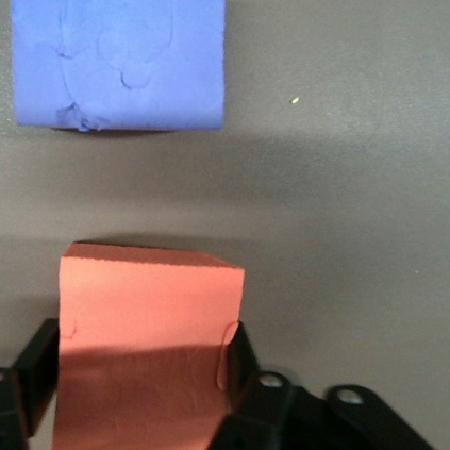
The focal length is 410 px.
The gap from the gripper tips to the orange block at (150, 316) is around 4 cm.
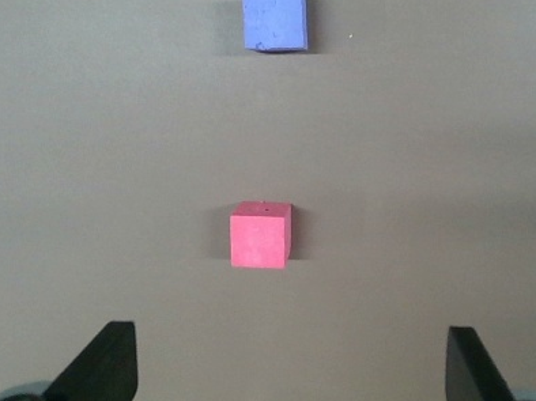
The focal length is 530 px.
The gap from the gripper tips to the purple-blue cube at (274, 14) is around 43 cm.
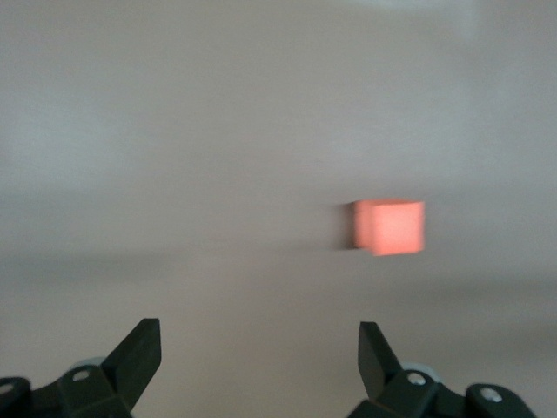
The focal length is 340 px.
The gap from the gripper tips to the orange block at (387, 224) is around 28 cm.
